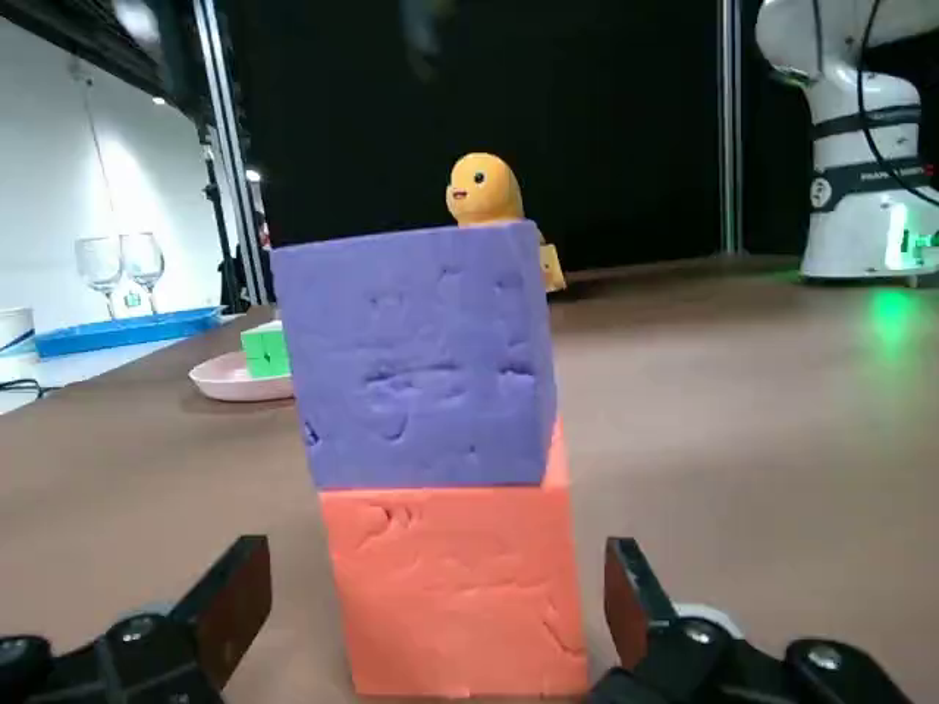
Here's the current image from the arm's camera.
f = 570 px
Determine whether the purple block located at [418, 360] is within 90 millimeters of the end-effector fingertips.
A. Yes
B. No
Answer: A
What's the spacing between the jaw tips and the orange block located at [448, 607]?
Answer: 1.7 centimeters
